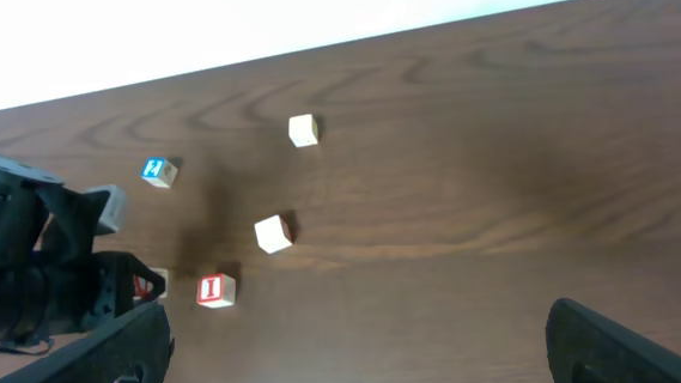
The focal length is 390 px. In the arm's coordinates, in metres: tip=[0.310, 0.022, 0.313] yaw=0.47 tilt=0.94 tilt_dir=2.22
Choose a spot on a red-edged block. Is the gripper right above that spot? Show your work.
Red-edged block: pixel (216, 297)
Spot straight below the gripper: (430, 379)
Gap right in the picture: about -0.221 m
Gap up in the picture: about 0.079 m
Picture right, in the arm's axes = (cos(yaw), sin(yaw)) = (cos(0.47), sin(0.47)) = (0.892, 0.453)
Picture up, in the arm's axes = (-sin(yaw), cos(yaw)) = (-0.453, 0.892)
Move = gap right * picture right + gap up * picture up = -0.221 * (0.892, 0.453) + 0.079 * (-0.453, 0.892) = (-0.233, -0.030) m
Target = tip + move = (0.310, 0.022) + (-0.233, -0.030) = (0.077, -0.008) m
Distance to move = sqrt((-0.233)^2 + (-0.030)^2) = 0.235 m
Lined up (within 0.02 m)? 0.235 >= 0.02, so no
